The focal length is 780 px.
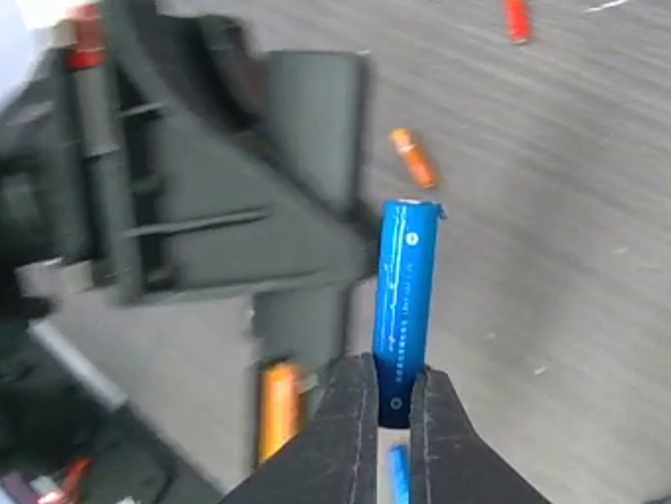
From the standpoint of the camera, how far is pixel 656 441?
0.371 metres

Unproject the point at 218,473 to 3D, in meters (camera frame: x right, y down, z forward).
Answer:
(-0.074, 0.141, 0.497)

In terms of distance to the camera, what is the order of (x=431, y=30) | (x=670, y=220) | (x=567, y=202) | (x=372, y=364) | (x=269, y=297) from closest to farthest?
1. (x=372, y=364)
2. (x=269, y=297)
3. (x=670, y=220)
4. (x=567, y=202)
5. (x=431, y=30)

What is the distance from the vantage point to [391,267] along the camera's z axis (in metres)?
0.136

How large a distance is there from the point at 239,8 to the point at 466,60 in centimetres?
19.1

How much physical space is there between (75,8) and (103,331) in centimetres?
34.6

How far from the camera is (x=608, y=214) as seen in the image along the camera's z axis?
0.410m

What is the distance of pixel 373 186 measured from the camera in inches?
19.19

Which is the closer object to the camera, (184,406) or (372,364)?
(372,364)

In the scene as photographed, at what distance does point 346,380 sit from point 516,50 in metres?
0.374

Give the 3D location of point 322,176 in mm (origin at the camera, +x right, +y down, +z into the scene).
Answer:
(-4, -23, 241)

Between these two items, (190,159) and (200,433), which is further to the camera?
(200,433)

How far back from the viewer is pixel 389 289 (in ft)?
0.448

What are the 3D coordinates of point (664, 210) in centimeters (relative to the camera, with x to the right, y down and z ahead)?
(17.4, -2.2, 39.5)

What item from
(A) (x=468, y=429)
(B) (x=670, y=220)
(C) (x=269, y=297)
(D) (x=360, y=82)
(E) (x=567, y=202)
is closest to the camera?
(A) (x=468, y=429)

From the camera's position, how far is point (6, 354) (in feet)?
1.215

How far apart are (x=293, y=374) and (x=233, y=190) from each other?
0.204 ft

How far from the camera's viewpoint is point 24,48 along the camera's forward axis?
28.52 inches

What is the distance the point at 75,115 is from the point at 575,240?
0.267 meters

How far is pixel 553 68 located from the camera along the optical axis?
445 millimetres

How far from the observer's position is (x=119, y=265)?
26.0 centimetres

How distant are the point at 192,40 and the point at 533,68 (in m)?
0.244
